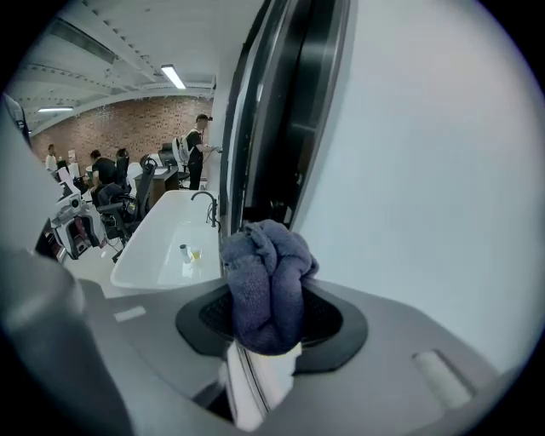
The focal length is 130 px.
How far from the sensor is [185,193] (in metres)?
1.62

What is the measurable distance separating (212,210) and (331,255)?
3.992ft

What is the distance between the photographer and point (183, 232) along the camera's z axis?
1436 mm

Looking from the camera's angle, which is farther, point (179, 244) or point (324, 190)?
point (179, 244)

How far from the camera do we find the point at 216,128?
7.331ft

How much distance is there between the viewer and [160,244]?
111.8 centimetres

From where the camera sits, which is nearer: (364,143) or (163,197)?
(364,143)

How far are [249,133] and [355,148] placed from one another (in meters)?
0.16

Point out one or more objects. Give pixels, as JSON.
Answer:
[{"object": "dark blue-grey cloth", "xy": [266, 277]}]

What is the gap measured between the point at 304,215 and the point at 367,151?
0.291 ft

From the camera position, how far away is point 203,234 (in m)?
1.46

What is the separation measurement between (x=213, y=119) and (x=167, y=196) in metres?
1.83

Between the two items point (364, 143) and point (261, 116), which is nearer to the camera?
point (364, 143)

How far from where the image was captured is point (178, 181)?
7.091 feet

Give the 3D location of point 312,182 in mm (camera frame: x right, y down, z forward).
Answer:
(41, -32, 128)

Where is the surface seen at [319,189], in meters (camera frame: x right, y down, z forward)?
(0.047, -0.024, 0.123)

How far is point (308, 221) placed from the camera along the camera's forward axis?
14.1 centimetres

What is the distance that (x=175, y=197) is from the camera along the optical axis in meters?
1.54
